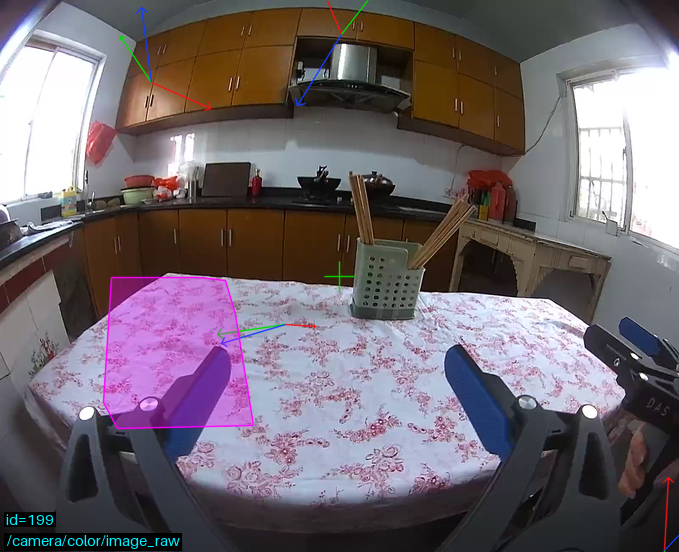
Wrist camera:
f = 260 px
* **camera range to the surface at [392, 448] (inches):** 8.6
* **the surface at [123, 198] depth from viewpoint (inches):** 64.2
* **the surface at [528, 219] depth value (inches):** 68.5
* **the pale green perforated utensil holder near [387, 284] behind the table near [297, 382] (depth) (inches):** 6.6
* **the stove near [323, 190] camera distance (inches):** 68.2
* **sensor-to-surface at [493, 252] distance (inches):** 66.9
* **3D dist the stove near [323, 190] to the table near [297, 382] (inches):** 63.0
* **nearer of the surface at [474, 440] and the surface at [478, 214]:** surface at [474, 440]
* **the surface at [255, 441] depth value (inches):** 8.3
